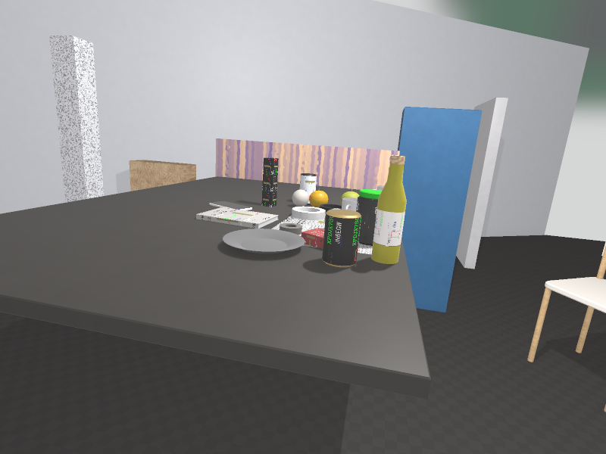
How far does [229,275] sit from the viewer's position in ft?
2.074

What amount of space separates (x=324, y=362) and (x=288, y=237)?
47.5 cm

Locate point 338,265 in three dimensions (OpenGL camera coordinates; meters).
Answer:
(0.072, -0.080, -0.710)

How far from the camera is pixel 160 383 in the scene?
1.534 m

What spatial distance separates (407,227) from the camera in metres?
2.316

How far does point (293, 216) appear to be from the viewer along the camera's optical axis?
1157 mm

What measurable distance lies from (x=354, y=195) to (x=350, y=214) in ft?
2.064

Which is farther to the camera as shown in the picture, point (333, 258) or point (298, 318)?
point (333, 258)

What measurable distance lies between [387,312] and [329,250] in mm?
214

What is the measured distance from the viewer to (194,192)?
4.981 feet

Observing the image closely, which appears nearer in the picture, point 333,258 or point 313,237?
point 333,258

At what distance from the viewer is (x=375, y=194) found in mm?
850

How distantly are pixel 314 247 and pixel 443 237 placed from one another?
5.560ft

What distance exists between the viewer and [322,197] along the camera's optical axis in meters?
1.308

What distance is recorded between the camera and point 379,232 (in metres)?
0.748

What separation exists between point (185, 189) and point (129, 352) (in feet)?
2.887

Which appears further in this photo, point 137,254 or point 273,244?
point 273,244

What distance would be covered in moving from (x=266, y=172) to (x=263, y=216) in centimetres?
27.8

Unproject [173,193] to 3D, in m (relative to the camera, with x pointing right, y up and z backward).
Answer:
(-0.550, 0.143, -1.462)

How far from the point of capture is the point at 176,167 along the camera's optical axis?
9.096ft

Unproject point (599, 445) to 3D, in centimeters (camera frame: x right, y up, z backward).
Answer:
(116.8, -86.1, -136.0)
